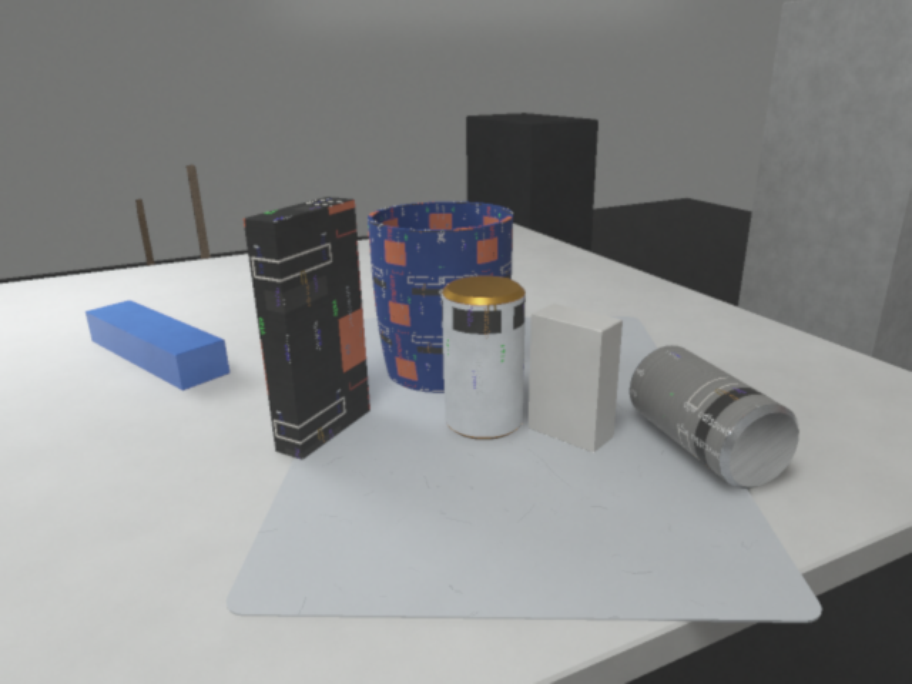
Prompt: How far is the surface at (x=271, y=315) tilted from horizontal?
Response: 90°

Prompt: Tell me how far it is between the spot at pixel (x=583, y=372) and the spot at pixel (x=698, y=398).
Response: 3.3 inches

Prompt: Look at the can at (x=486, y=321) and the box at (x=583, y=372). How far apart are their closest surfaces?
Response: 0.2 inches

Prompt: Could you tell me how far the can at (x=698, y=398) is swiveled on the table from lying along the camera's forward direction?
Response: 18°

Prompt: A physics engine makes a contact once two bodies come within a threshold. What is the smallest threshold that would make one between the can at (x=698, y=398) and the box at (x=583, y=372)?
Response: 0.9 inches

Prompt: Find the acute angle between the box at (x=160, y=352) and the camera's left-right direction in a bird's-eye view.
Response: 41°

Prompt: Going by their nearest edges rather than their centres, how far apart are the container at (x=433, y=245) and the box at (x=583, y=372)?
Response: 2.9 inches

